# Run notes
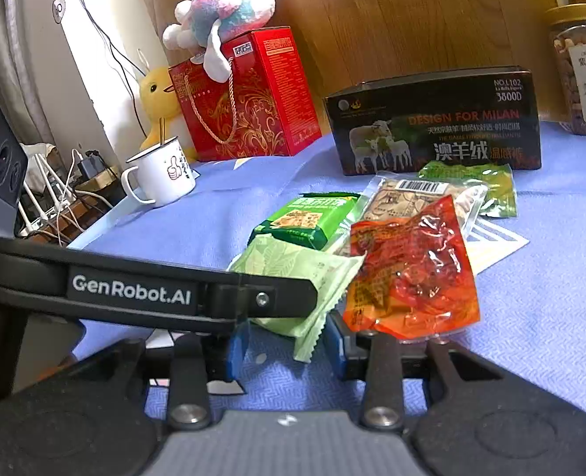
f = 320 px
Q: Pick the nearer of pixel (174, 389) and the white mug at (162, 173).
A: It's pixel (174, 389).
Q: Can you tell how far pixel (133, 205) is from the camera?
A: Approximately 52.7 centimeters.
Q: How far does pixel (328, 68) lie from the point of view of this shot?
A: 48.9 centimeters or so.
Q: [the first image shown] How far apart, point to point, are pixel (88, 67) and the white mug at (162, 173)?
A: I'd say 47.9 centimeters.
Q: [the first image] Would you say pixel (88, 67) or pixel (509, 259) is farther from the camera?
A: Probably pixel (88, 67).
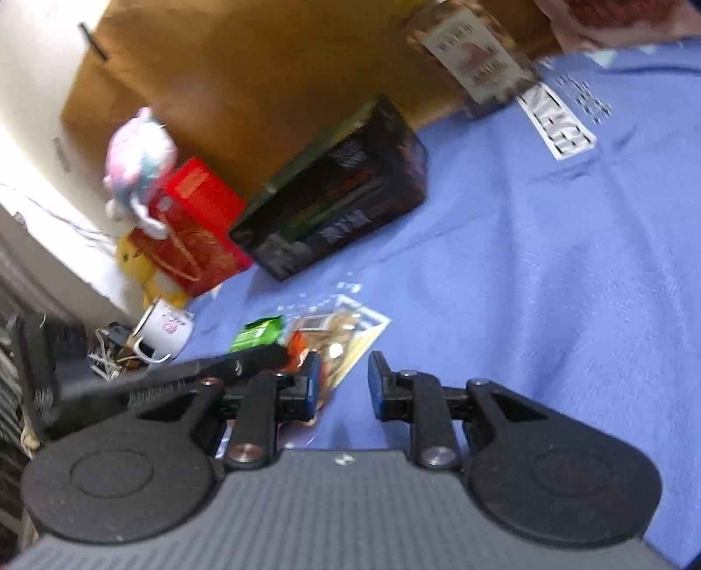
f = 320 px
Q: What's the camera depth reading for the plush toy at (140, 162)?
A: It's roughly 40.6 centimeters from the lens.
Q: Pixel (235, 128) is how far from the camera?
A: 46.3 centimeters from the camera.
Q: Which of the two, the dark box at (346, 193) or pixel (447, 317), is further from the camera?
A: The dark box at (346, 193), it's more distant.
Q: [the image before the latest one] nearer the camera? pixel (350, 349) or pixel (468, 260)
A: It's pixel (350, 349).
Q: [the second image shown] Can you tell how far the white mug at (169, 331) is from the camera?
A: The camera is 49.0 centimeters from the white mug at (169, 331).
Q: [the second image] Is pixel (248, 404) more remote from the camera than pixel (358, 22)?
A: No
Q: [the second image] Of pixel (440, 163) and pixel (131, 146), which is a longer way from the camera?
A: Pixel (131, 146) is deeper.
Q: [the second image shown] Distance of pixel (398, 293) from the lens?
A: Depth: 20.4 centimeters.
